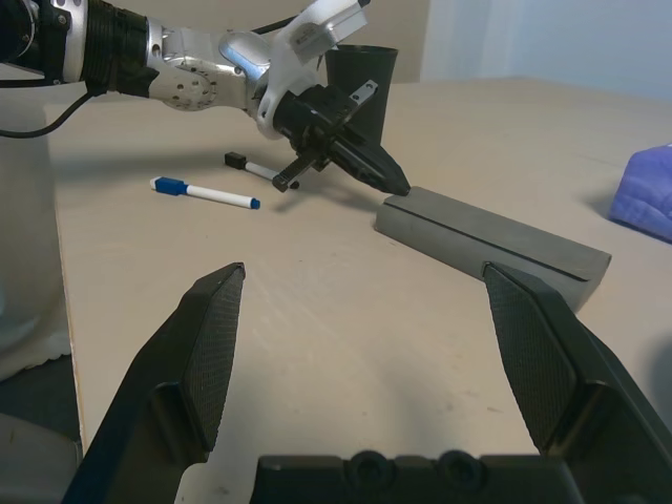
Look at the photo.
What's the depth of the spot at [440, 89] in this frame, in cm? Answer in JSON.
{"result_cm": 93.5}
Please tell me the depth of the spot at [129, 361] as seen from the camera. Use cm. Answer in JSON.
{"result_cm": 22.0}
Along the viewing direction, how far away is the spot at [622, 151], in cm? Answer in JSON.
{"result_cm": 57.1}
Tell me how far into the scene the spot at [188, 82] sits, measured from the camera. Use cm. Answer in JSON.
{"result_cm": 35.6}
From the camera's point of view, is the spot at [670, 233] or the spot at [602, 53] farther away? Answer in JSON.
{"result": "spot at [602, 53]"}
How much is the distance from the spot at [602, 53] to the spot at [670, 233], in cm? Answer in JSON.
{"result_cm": 101.5}
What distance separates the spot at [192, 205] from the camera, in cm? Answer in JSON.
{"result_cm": 37.6}
